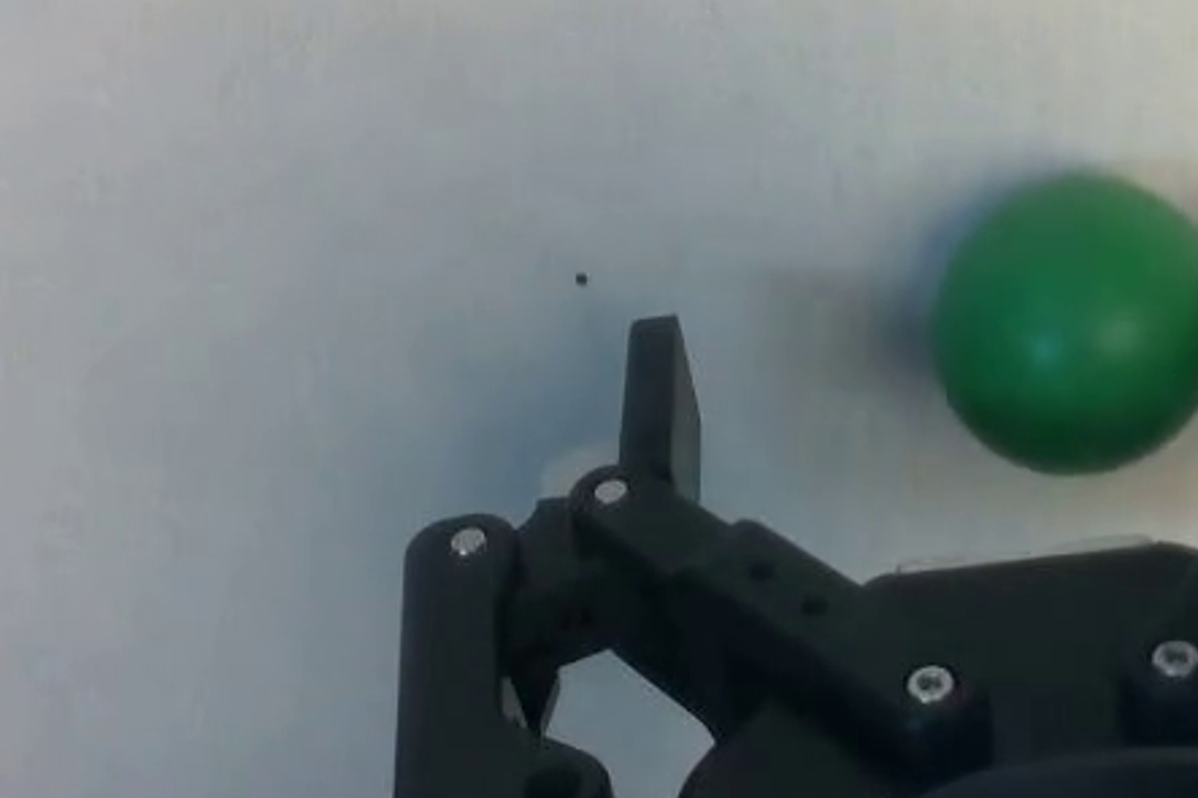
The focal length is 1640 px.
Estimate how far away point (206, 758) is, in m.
0.36
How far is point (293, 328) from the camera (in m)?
0.28
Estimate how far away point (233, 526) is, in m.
0.31
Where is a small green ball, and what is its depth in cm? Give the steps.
Position in the image: (1077, 320)
Edge pixels: (1051, 173), (1105, 468)
Size in the image = sqrt((1105 - 1051)^2 + (468 - 173)^2) = 300 px
Physical size: about 4.4 cm
Depth = focal length * physical size / size in the image = 1640 * 4.4 / 300 = 24.1 cm
